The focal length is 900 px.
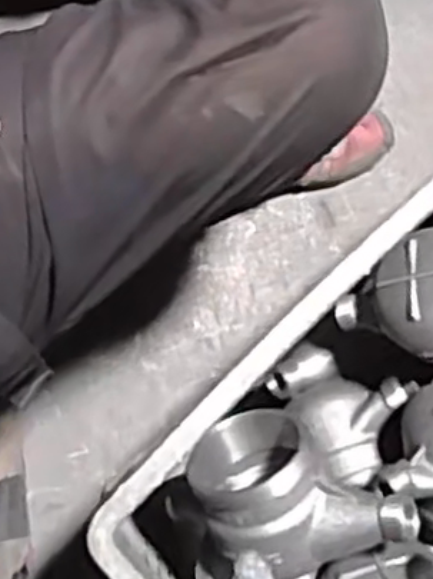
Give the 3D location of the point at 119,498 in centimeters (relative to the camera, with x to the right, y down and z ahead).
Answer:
(-6.1, 12.9, 56.5)

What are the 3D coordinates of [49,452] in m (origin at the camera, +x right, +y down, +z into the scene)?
(-0.155, 0.150, 0.830)

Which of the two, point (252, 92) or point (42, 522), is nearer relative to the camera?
point (252, 92)

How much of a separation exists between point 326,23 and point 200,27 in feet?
0.197

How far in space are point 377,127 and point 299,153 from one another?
41.8 cm

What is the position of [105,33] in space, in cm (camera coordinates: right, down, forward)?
(-5.4, -12.5, 42.5)

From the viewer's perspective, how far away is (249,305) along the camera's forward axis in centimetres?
86.2

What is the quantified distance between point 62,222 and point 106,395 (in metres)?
0.422

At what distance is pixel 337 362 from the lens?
686 mm

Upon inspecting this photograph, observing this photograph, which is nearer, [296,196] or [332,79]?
[332,79]

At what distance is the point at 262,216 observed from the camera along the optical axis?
2.870 ft

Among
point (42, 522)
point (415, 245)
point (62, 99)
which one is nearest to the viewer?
point (62, 99)

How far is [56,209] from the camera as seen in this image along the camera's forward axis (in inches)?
17.16

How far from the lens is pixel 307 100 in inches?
17.05

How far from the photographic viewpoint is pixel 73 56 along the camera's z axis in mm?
423

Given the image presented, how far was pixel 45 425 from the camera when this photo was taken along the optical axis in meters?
0.833

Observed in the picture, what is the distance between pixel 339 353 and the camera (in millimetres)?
689

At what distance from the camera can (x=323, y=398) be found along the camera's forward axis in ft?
2.146

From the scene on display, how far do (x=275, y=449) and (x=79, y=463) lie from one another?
28.4 cm

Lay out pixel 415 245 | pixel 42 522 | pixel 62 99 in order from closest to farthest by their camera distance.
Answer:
pixel 62 99
pixel 415 245
pixel 42 522

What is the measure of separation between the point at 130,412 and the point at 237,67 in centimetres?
48.3

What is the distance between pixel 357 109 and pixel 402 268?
15.9 centimetres

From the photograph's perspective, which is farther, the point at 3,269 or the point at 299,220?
the point at 299,220
